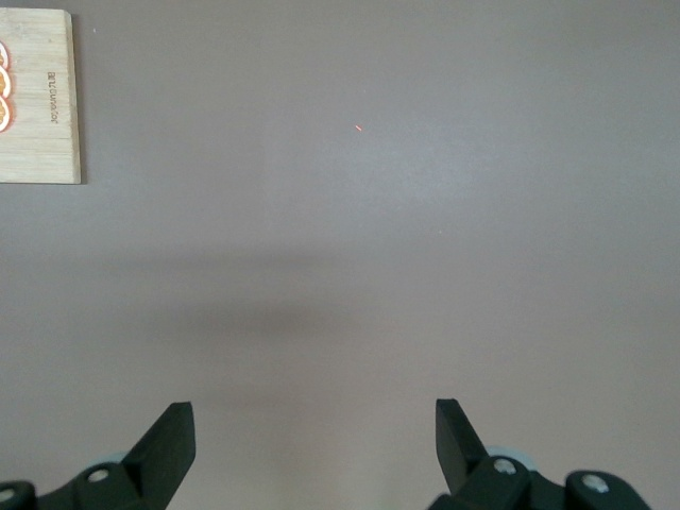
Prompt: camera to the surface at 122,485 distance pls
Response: 0.102 meters

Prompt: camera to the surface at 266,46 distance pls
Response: 0.586 meters

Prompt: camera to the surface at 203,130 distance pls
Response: 0.602 meters

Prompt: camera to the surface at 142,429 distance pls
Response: 0.659 meters

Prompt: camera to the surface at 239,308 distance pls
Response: 0.634 meters

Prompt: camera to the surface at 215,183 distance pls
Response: 0.611 meters

